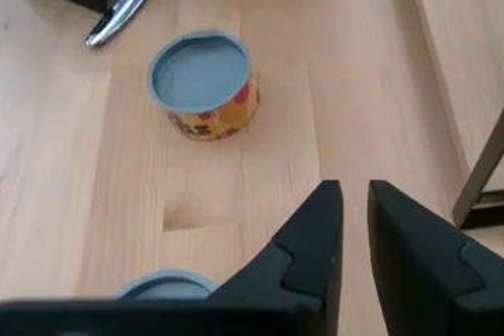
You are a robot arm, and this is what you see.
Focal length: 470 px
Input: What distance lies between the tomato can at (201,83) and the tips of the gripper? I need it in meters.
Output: 0.20
